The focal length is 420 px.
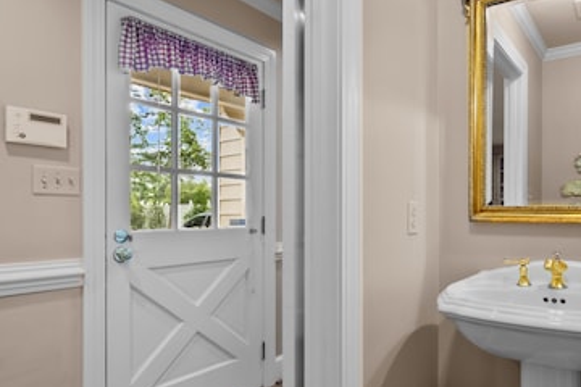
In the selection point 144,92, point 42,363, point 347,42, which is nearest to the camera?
point 347,42

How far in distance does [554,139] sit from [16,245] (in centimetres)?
210

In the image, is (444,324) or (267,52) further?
(267,52)

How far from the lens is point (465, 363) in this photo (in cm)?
152

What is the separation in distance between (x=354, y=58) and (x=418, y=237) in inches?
27.9

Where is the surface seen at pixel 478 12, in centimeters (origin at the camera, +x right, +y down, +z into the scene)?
(73, -70, 153)

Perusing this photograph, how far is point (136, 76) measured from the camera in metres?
2.28

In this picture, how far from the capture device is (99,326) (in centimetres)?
207

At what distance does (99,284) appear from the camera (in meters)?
2.08

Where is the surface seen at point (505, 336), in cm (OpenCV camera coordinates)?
(55, 36, 96)

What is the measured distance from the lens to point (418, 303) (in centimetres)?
150

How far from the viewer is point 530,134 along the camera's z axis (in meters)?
1.43

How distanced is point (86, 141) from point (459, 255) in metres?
1.67

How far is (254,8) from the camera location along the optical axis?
2727 mm

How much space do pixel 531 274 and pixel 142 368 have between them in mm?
1872

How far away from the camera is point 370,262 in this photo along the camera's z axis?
1243 mm

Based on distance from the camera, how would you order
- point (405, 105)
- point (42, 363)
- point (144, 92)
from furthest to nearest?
point (144, 92)
point (42, 363)
point (405, 105)

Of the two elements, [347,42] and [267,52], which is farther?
[267,52]

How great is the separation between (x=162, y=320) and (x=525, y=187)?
1867 mm

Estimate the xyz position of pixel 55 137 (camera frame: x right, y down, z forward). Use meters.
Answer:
(-0.93, -0.22, 1.98)

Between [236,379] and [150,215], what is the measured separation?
110 cm

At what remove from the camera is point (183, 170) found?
8.03ft

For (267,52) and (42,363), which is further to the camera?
(267,52)
